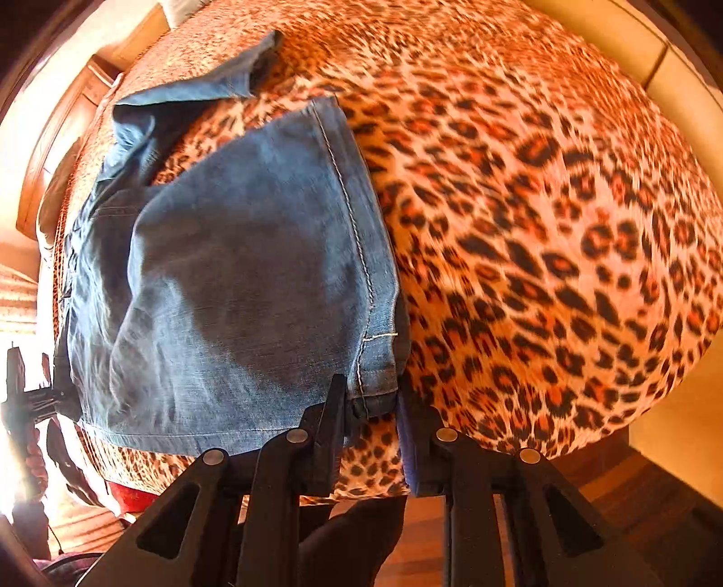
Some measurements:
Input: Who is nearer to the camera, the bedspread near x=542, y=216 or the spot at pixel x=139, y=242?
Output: The bedspread near x=542, y=216.
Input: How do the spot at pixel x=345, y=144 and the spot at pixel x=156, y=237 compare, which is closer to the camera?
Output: The spot at pixel x=345, y=144.
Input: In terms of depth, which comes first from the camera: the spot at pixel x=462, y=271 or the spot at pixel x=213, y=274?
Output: The spot at pixel x=462, y=271.
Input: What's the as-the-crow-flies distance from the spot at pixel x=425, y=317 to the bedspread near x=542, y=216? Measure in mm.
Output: Approx. 74 mm.
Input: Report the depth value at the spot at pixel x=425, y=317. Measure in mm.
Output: Approx. 124 mm.
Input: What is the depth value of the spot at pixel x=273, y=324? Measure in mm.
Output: Approx. 132 mm.
